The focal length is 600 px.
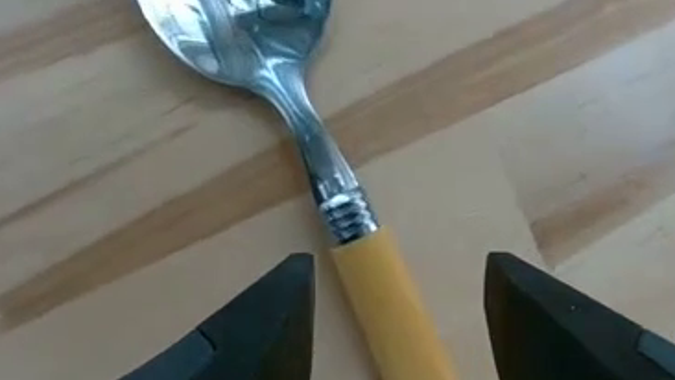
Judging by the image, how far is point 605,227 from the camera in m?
0.153

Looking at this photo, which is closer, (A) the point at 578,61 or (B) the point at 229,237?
(B) the point at 229,237

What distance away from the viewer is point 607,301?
0.153 meters

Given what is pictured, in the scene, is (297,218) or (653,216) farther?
(653,216)

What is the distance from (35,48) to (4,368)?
0.197 feet

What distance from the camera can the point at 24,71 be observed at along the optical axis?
11.4 cm

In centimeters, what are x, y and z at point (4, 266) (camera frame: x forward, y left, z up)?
(11.2, 6.2, -1.4)

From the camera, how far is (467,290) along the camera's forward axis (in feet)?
0.462

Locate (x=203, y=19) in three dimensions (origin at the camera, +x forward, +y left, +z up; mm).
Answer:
(119, 27, 34)

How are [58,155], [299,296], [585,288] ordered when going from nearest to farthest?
[299,296] < [58,155] < [585,288]

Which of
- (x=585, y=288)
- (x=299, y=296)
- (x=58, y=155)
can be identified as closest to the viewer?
(x=299, y=296)

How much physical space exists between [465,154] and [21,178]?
0.311 feet

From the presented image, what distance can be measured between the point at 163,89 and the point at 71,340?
0.052 m

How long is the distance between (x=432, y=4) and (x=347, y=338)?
8.0cm

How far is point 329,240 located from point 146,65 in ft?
0.172

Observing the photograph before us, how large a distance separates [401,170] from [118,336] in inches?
2.70

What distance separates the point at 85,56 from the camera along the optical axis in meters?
0.117

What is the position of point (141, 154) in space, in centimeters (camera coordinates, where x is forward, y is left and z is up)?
(12.0, 3.9, 0.7)

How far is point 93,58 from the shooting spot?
0.118 metres

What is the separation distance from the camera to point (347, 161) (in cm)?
13.3

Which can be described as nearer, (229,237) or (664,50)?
(229,237)

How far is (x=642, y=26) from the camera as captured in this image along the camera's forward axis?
15.9cm

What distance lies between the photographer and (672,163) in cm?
16.1
